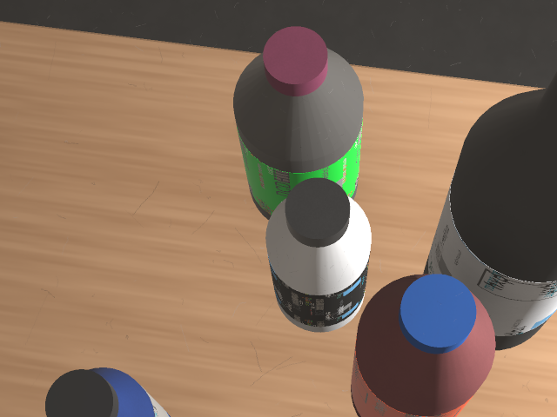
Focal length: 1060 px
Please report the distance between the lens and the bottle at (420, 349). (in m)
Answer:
0.429 m
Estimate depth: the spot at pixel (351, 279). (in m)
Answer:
0.525 m
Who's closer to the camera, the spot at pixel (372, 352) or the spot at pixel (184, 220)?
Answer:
The spot at pixel (372, 352)
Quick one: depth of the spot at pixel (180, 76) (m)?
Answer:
0.673 m
